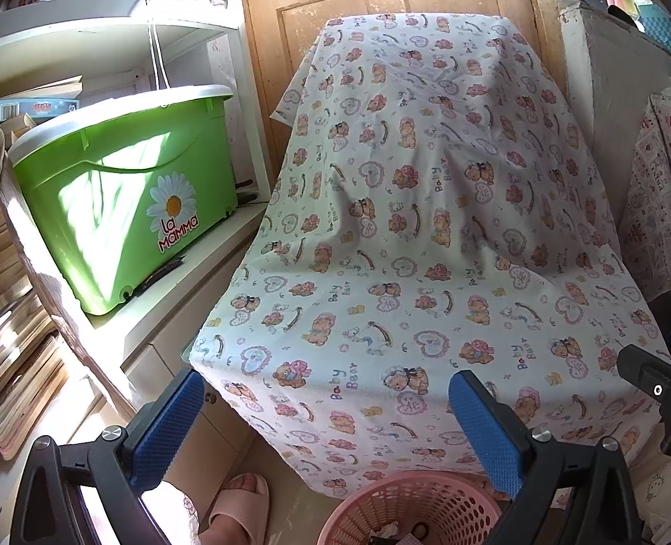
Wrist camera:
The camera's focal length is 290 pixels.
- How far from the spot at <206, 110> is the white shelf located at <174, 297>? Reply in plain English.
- The distance of the white shelf located at <174, 297> from the spot at <206, 110> is about 0.335 m.
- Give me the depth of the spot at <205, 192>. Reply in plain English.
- In camera coordinates, the spot at <205, 192> has a depth of 0.486 m.
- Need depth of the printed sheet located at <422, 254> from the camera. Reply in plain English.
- The camera is separated from the printed sheet located at <422, 254> by 0.365 m.
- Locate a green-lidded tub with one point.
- I'd need a view that shows the green-lidded tub, and this one doesn't.
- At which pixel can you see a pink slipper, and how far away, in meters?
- <241, 506>, 0.392 m
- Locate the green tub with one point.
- <122, 198>
